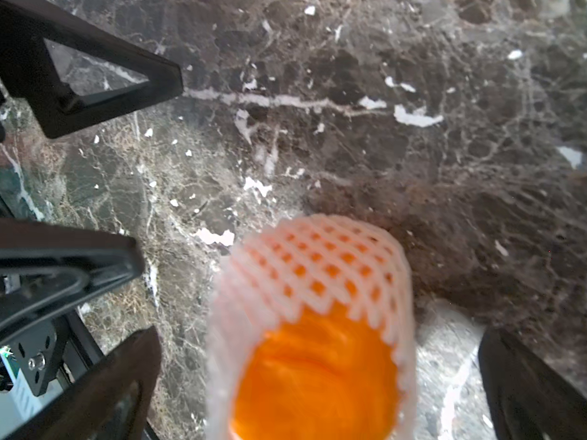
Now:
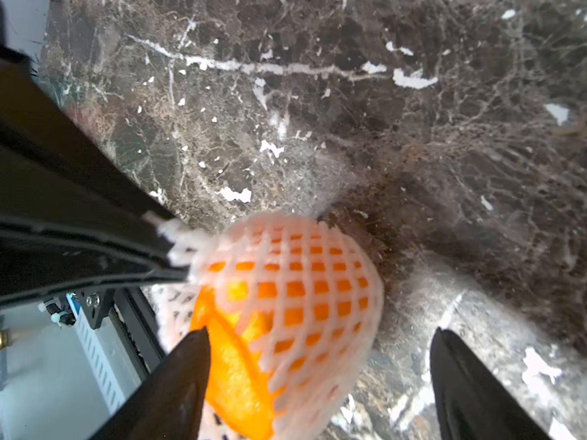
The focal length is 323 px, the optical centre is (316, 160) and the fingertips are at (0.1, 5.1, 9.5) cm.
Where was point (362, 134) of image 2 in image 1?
[362, 173]
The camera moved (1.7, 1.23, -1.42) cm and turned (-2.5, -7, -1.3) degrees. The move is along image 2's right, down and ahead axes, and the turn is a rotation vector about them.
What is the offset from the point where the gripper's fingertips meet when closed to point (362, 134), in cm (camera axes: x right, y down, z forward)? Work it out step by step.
In image 1: (362, 173)
Lens distortion: small
Without the rotation = (362, 173) rotated by (2.5, 7, 1.3) degrees = (403, 161)
Parallax in x = 403 - 362 = 41 px
Pixels from centre = 403 - 316 = 87 px
Depth = (focal length * move right - pixels from centre * move ahead) / parallax = (323 * 1.7 - 87 * (-1.42)) / 41 = (549.1 - (-123.54)) / 41 = 672.64 / 41 = 16.4 cm
Right of the camera = (x - centre x) * depth / focal length = (362 - 316) * 16.4 / 323 = 2.3 cm
Down from the camera = (y - centre y) * depth / focal length = (134 - 160) * 16.4 / 323 = -1.3 cm
Offset = (right, down, depth) - fingertips = (2.3, -1.3, 16.4) - (0.1, 5.1, 9.5) = (2.2, -6.4, 6.9) cm
If I closed now, would that point be between the fingertips? no
